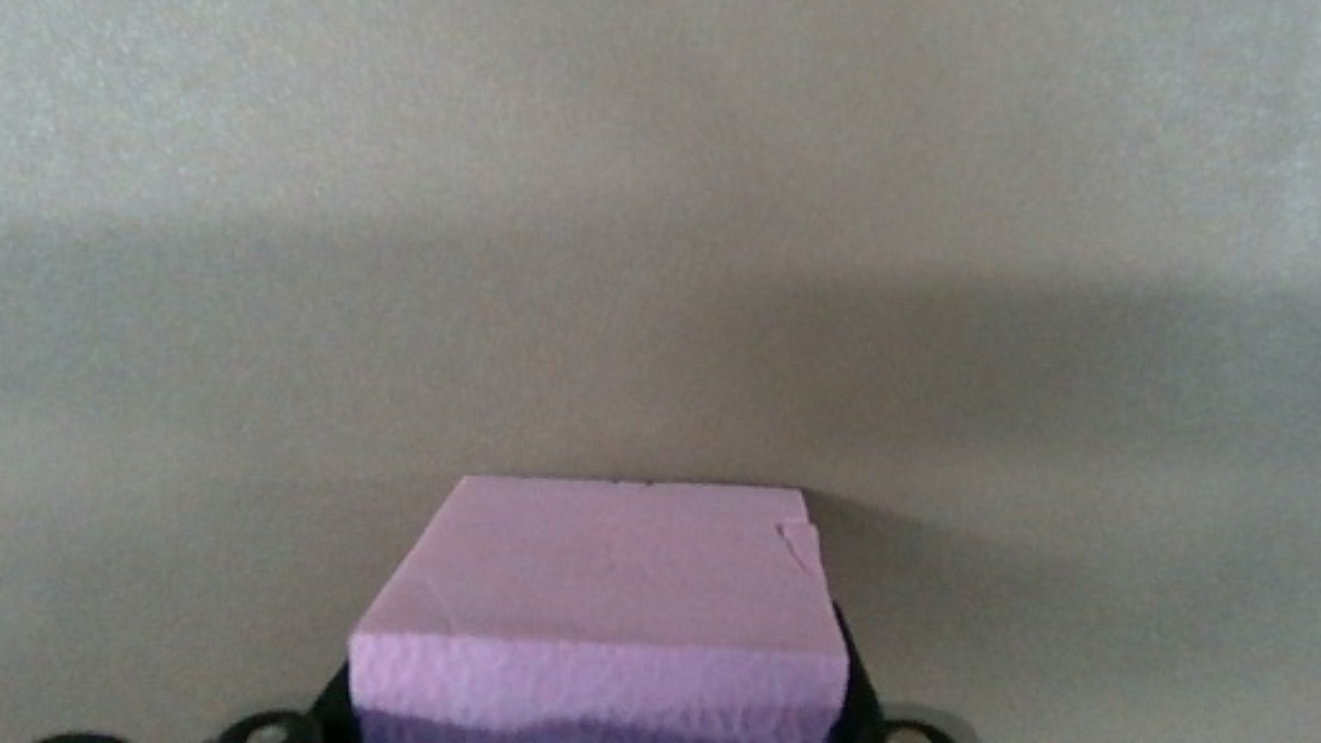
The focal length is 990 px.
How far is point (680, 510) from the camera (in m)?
0.16
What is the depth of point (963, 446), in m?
0.17
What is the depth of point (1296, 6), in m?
0.17
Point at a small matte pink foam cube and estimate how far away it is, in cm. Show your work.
Pixel: (599, 667)
Edge pixels: (352, 690), (843, 690)
Size in pixels = 843 - 352 = 491 px
Actual size ≈ 5.8 cm
Depth = focal length × actual size / size in pixels = 990 × 5.8 / 491 = 11.7 cm
